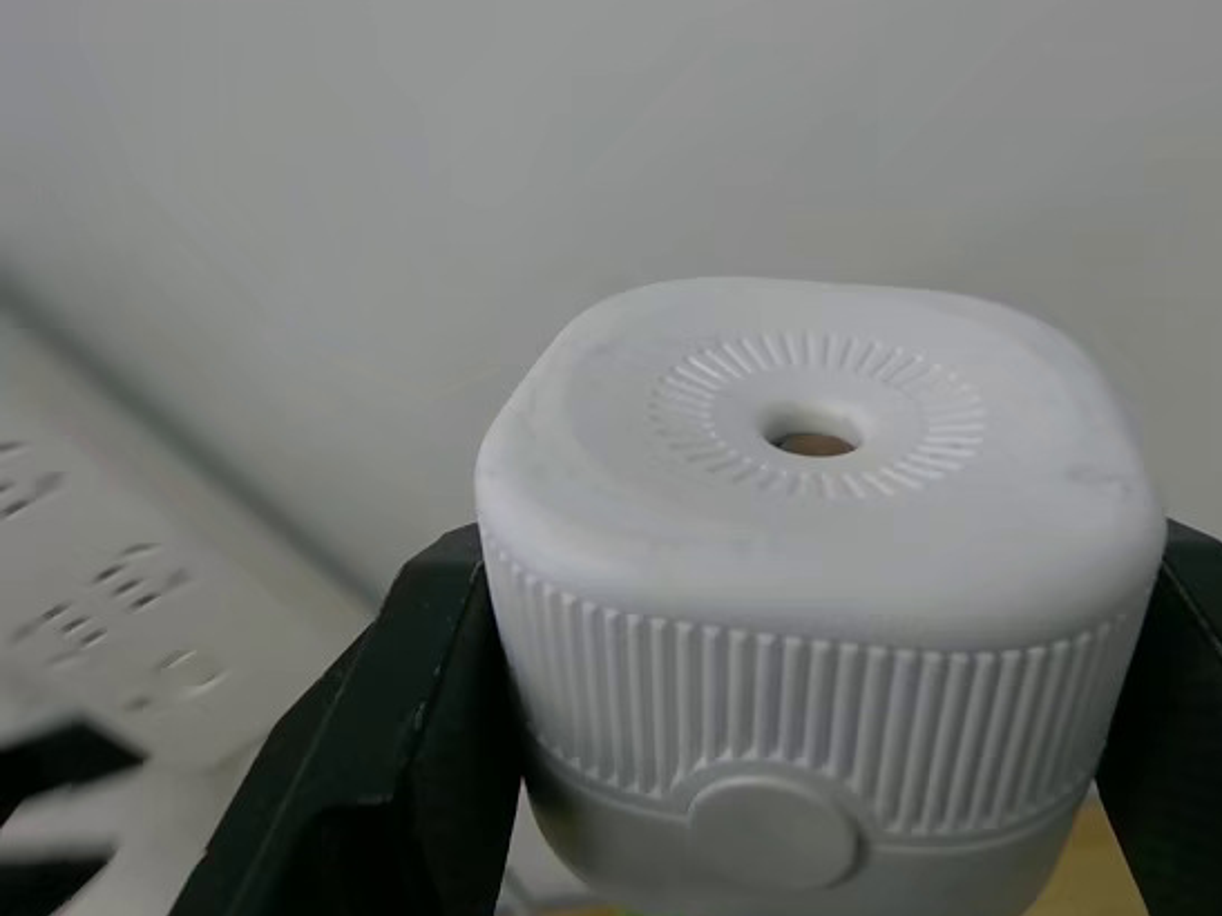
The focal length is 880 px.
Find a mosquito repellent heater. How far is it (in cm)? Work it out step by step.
Pixel: (820, 541)
Edges: (492, 592), (1134, 640)
Size in the image = √((1134 − 492)² + (640 − 592)²) = 644 px
Real size ≈ 4.9 cm
Distance from the camera = focal length × real size / size in the image = 880 × 4.9 / 644 = 6.7 cm
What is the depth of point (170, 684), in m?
0.263
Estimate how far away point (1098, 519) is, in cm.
6.3
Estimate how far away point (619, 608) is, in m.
0.061
